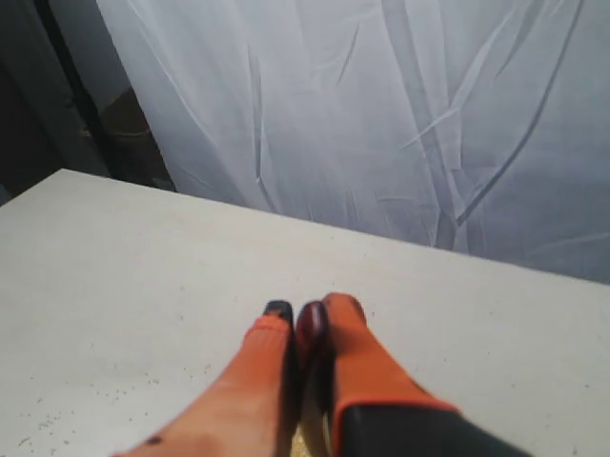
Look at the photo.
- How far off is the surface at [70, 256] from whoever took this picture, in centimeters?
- 50.8cm
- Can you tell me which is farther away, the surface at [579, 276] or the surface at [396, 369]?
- The surface at [579, 276]
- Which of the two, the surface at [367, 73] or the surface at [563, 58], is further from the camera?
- The surface at [367, 73]
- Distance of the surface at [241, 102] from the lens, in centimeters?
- 60.5cm
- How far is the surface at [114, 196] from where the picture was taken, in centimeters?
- 59.8cm
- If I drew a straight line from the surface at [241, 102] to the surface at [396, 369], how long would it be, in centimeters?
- 55.6cm
